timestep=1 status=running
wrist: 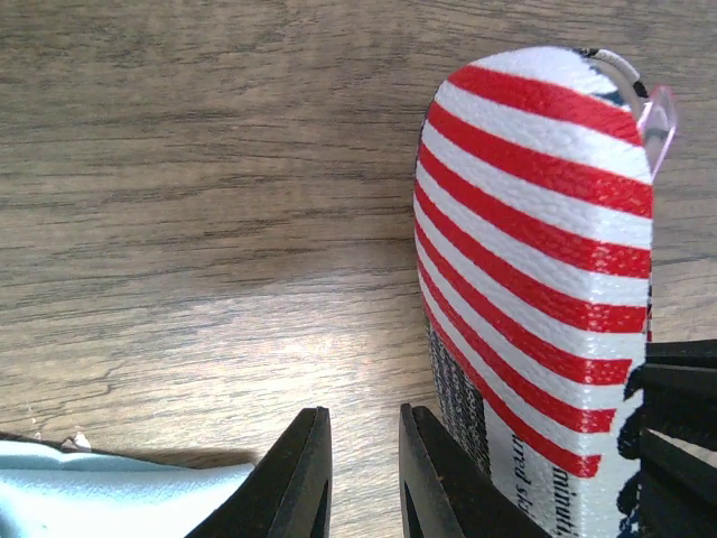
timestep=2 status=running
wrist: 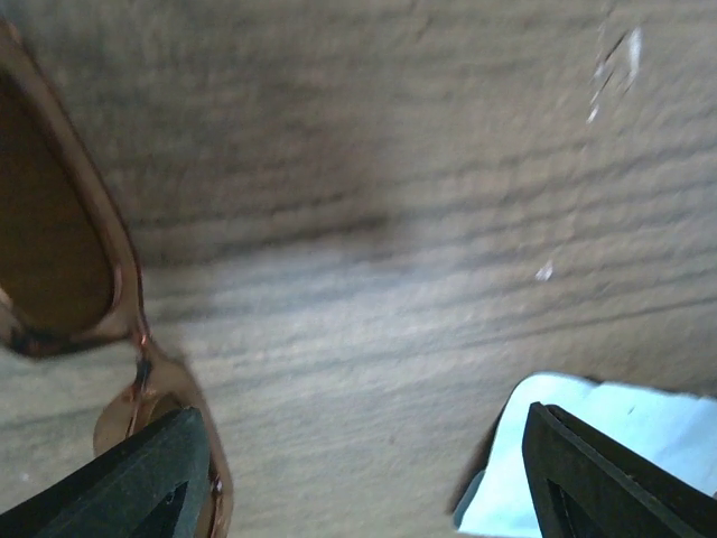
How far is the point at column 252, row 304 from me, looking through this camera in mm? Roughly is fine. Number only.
121
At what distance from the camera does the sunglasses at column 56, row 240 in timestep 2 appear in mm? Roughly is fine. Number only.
103
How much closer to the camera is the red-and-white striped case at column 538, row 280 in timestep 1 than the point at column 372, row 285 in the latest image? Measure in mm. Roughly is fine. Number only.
67
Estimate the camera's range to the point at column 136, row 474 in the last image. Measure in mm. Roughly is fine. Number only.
67
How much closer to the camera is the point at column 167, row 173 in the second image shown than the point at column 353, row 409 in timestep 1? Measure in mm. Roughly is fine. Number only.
41
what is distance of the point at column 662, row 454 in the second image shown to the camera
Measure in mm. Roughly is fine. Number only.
184
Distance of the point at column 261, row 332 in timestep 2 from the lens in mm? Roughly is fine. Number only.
125
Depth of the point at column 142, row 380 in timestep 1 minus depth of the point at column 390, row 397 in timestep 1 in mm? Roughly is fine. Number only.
-21
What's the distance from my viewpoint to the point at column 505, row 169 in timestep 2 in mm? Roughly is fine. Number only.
121
